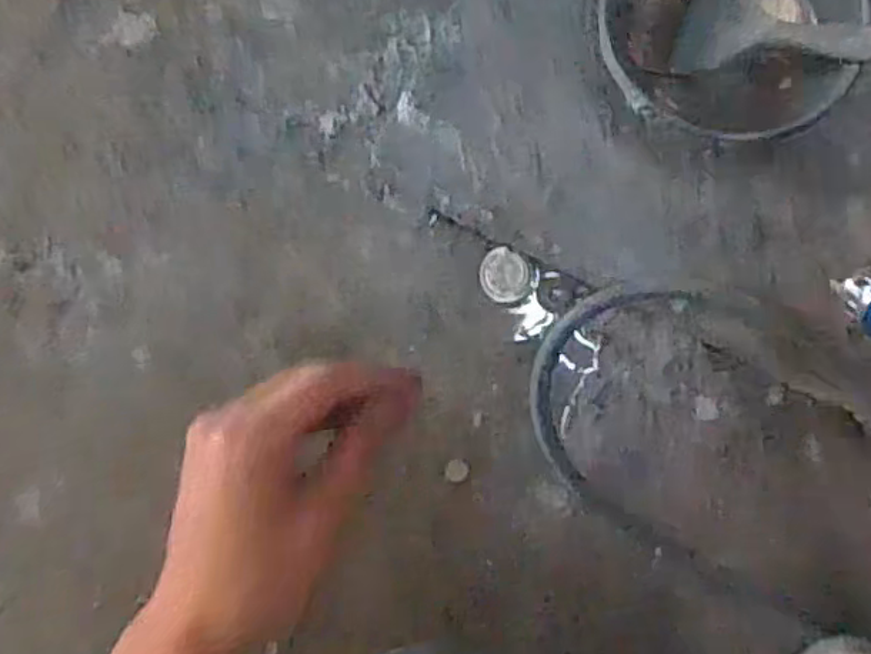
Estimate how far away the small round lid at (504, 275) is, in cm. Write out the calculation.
Endpoints: (478, 275), (537, 275)
True size ≈ 4.8 cm
Size in pixels = 537 − 478 = 59 px
Focal length ≈ 810 px
Distance = focal length × true size ÷ size in pixels = 810 × 4.8 ÷ 59 = 65.9 cm
